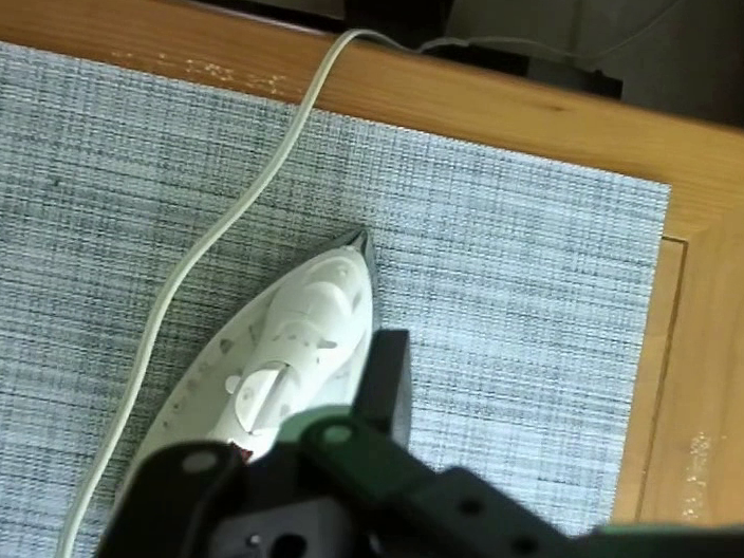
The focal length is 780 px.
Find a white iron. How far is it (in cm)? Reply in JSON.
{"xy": [280, 363], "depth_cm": 38.1}
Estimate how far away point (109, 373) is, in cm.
47.6
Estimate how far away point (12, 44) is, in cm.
46.7
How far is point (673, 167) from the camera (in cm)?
52.1
